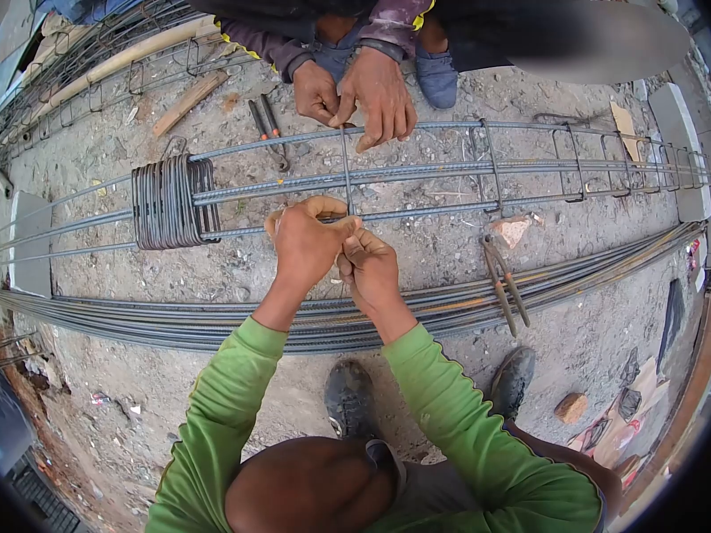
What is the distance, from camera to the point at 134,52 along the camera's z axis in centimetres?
43.1

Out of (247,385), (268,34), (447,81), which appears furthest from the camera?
(447,81)

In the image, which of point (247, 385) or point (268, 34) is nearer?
point (247, 385)

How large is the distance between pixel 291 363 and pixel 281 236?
1.188ft

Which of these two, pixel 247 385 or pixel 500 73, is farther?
pixel 500 73

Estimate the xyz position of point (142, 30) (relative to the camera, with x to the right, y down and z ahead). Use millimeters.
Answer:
(-812, -858, 483)

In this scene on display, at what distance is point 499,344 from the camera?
1.836 feet

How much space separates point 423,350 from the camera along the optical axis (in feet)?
1.17

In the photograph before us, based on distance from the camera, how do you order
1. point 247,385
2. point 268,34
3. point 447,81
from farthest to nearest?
point 447,81, point 268,34, point 247,385

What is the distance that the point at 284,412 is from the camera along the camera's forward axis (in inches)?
21.46

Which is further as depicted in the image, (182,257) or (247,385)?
(182,257)

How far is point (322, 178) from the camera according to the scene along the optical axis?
0.36m

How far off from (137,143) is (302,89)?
587 millimetres

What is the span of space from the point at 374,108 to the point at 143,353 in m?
0.80

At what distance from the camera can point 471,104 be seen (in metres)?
0.55

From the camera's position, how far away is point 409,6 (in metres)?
0.23

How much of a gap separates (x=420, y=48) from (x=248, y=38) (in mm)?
372

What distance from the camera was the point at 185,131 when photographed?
547mm

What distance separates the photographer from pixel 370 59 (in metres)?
0.27

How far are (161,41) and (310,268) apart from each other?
86.4 cm

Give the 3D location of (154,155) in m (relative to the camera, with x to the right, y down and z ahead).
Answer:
(-0.548, -0.280, 0.546)

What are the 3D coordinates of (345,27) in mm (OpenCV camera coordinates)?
(-11, -487, 401)

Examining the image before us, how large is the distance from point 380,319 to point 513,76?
746 mm
